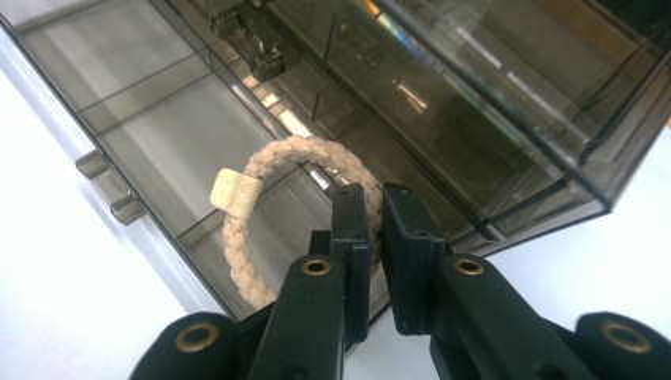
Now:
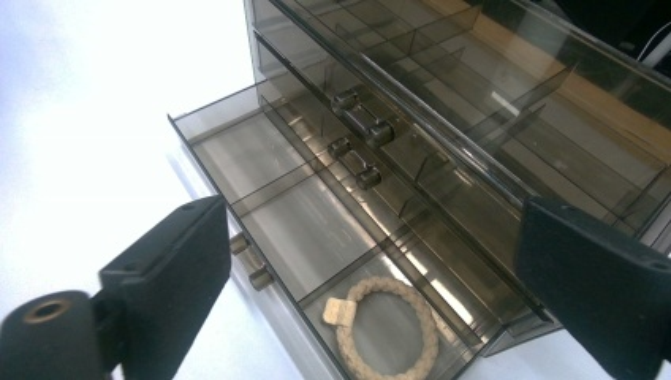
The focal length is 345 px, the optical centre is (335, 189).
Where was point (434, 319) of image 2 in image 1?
hidden
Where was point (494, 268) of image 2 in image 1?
[428, 177]
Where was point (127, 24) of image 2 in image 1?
out of view
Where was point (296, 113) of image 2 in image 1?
out of view
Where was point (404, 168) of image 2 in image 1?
[310, 43]
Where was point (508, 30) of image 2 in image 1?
out of view
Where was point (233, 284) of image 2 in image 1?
[98, 218]
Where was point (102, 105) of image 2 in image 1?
out of view
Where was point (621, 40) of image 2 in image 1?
out of view
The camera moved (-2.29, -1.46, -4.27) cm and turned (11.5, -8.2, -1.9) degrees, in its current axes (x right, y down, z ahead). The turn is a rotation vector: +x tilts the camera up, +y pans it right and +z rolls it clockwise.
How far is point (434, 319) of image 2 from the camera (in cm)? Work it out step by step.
Match in image 1: hidden, so can't triangulate
Depth ≈ 19.2 cm
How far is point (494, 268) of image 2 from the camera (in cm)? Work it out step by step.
Match in image 1: (428, 177)
Lens distortion: small
Corrected for the turn = (428, 177) rotated by (-11.5, 8.2, 1.9) degrees = (485, 252)
Parallax in y = 252 − 268 = -16 px
Pixels from centre = 252 − 189 = 63 px
Depth = (focal length × move down − pixels from centre × move ahead) / parallax = (345 × (-1.46) − 63 × (-4.27)) / (-16) = (-503.7 − (-269.01)) / (-16) = -234.69 / (-16) = 14.7 cm
